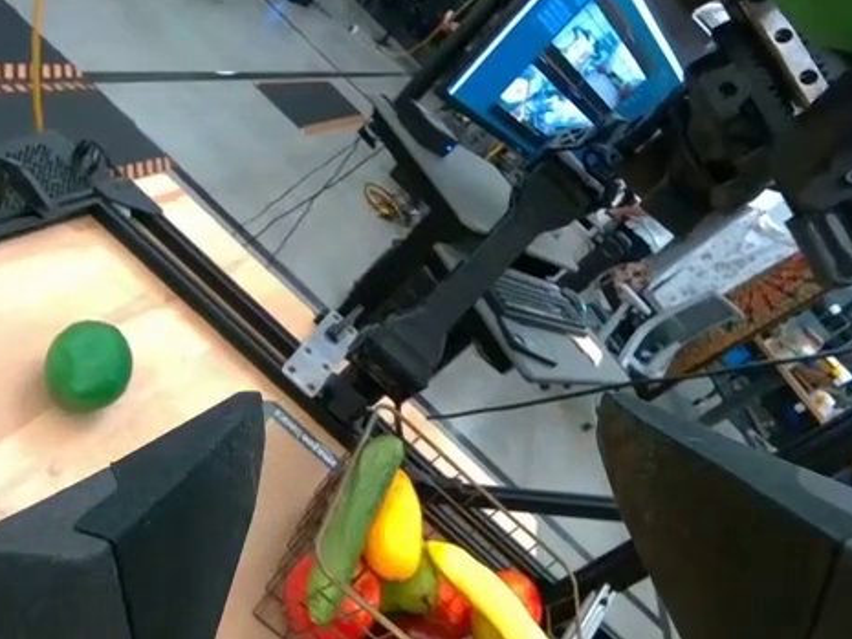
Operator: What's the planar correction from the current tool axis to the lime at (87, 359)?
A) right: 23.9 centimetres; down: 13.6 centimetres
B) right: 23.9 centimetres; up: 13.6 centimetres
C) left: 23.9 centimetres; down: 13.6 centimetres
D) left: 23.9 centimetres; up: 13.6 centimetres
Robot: C
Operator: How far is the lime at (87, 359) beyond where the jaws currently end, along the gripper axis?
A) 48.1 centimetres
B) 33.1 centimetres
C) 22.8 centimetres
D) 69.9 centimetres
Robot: B
